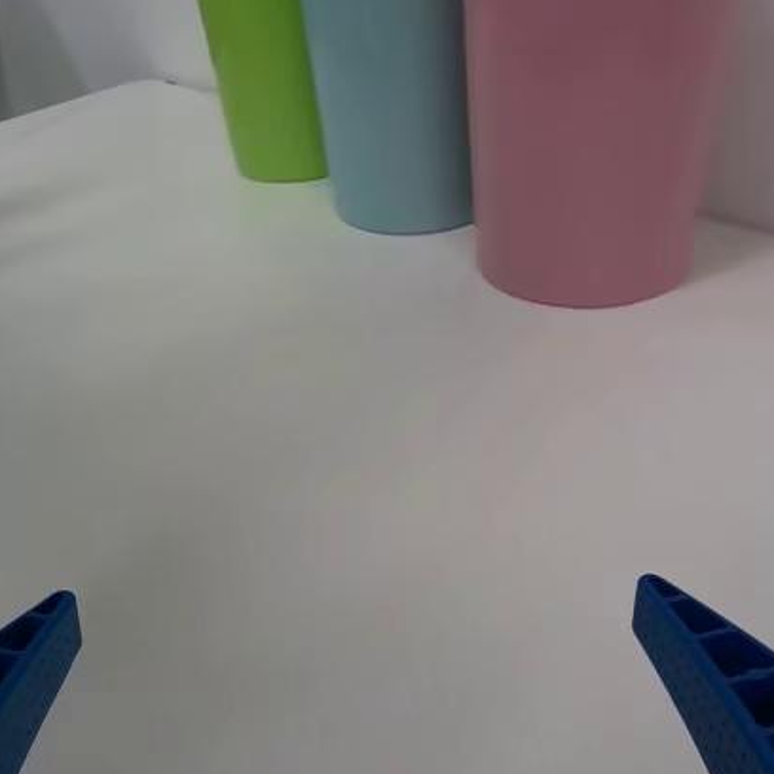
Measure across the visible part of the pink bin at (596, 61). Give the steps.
Actual size: about 14.4 cm
Edge pixels: (469, 105), (717, 89)
Size in the image = sqrt((717 - 469)^2 + (105 - 89)^2) = 249 px
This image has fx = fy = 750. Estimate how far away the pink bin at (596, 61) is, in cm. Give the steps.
Distance = focal length * actual size / size in the image = 750 * 14.4 / 249 = 43.4 cm
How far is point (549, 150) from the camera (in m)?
0.44
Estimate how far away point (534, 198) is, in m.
0.46
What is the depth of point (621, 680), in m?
0.28
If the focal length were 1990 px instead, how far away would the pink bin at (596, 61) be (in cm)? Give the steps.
Distance = focal length * actual size / size in the image = 1990 * 14.4 / 249 = 115.1 cm
